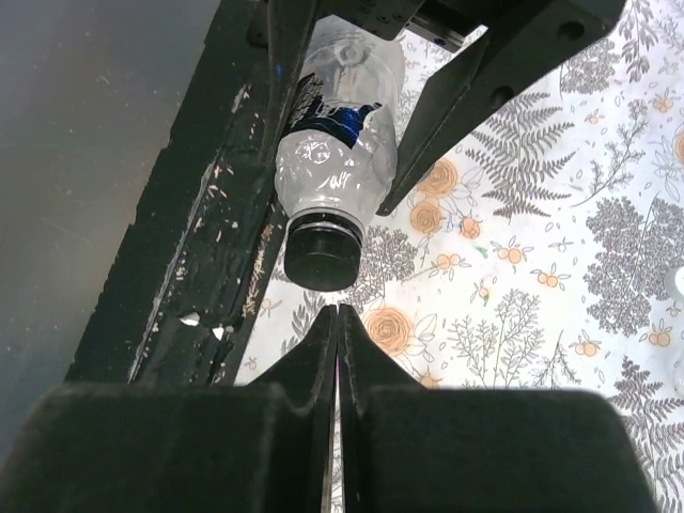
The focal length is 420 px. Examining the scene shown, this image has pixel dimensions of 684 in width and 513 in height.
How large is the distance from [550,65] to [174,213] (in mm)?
332

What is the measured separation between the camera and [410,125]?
0.21 metres

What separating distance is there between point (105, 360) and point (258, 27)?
354 millimetres

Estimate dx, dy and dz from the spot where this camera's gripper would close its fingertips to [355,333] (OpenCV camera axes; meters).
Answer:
(0.005, 0.000, -0.036)

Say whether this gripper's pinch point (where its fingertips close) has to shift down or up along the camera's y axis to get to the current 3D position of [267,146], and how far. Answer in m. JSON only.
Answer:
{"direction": "up", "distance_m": 0.070}

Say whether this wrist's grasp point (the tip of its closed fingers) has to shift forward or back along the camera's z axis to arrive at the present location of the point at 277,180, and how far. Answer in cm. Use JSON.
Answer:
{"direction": "forward", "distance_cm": 3.4}

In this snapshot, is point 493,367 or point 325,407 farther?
point 493,367

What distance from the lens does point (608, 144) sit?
0.38 metres

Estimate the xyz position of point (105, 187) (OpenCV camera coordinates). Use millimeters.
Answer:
(-226, -70, 397)

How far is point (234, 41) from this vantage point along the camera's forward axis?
432 mm

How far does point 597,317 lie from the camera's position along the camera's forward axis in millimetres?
342

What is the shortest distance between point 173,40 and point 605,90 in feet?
1.43

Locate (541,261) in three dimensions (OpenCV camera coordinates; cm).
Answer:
(16.9, 0.0, 35.6)

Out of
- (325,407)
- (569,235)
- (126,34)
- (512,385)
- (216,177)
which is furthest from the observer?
(126,34)

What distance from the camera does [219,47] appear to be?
43.1cm

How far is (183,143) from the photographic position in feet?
1.32

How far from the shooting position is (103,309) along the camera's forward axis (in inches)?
14.39

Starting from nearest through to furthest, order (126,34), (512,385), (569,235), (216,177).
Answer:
(512,385)
(569,235)
(216,177)
(126,34)

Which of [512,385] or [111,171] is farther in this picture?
[111,171]

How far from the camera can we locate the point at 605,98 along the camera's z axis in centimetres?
39.2

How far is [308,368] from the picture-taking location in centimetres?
8.9

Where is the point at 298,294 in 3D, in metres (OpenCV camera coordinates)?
(-0.037, 0.028, 0.360)

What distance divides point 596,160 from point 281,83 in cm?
33.3

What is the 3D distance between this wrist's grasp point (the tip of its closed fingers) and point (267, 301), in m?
0.22

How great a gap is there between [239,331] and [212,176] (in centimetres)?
14.9

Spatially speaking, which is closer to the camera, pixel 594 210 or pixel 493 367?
pixel 493 367

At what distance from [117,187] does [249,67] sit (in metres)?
0.18
